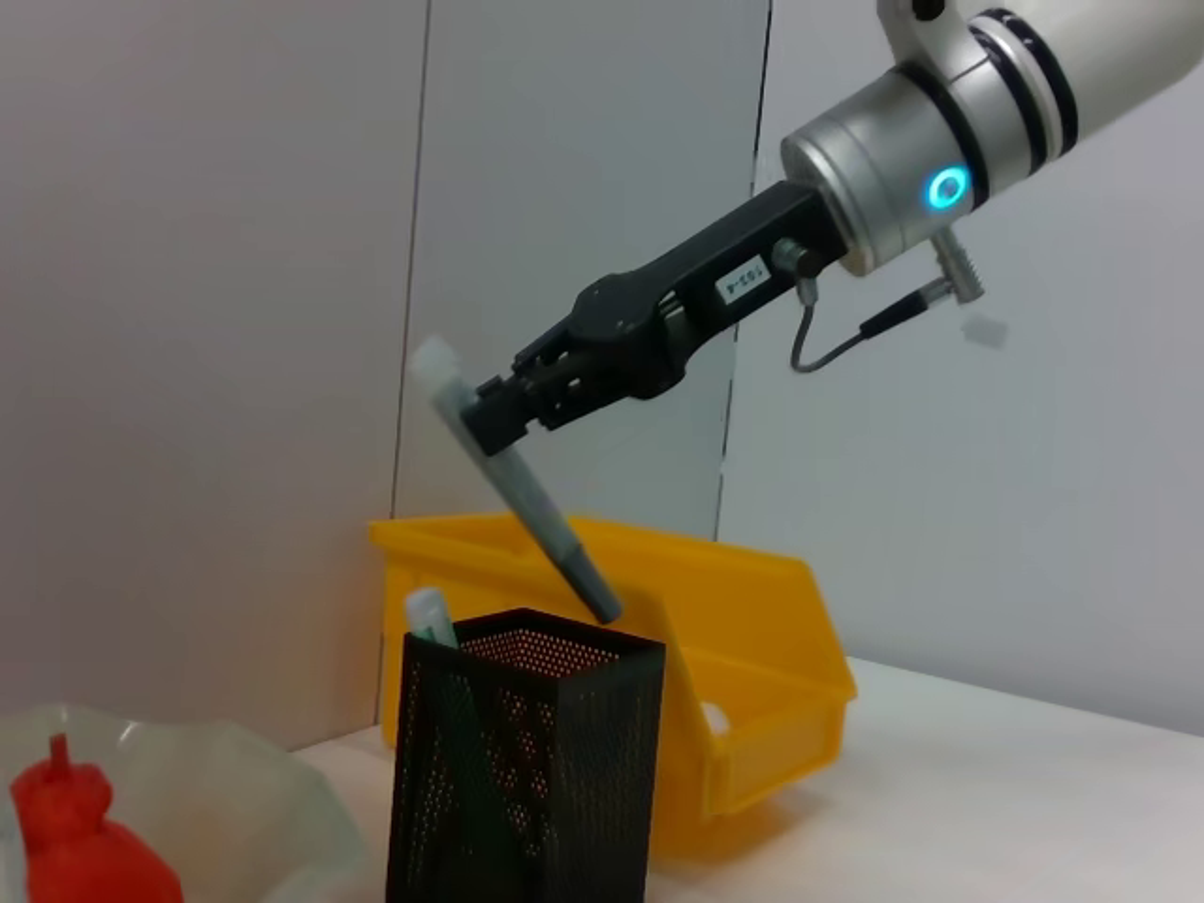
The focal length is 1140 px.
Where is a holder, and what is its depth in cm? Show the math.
Location: (525, 781)
Opposite edges: (395, 751), (654, 769)
Size in pixels = √((654 − 395)² + (769 − 751)²) = 260 px
Real size ≈ 9.7 cm
Depth = focal length × real size ÷ size in pixels = 1140 × 9.7 ÷ 260 = 42.5 cm
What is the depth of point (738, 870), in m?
0.504
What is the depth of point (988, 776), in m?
0.655
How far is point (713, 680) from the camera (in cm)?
61.0
